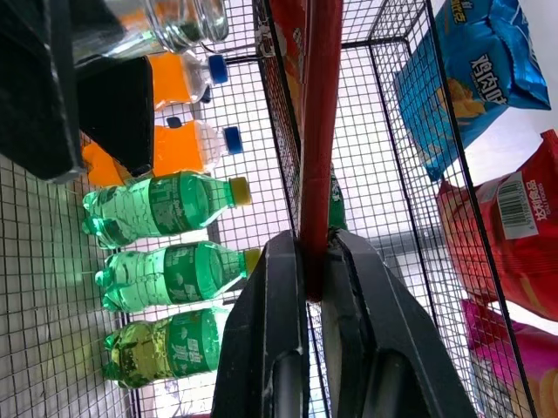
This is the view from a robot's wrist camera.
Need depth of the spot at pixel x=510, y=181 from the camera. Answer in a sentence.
The range from the camera to the spot at pixel x=510, y=181 is 24.9 cm.
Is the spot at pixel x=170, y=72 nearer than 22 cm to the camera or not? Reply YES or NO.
NO
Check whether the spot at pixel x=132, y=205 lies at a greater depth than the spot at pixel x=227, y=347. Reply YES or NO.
YES
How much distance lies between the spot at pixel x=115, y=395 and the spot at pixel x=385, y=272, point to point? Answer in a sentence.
The distance of the spot at pixel x=115, y=395 from the spot at pixel x=385, y=272 is about 35.4 cm.
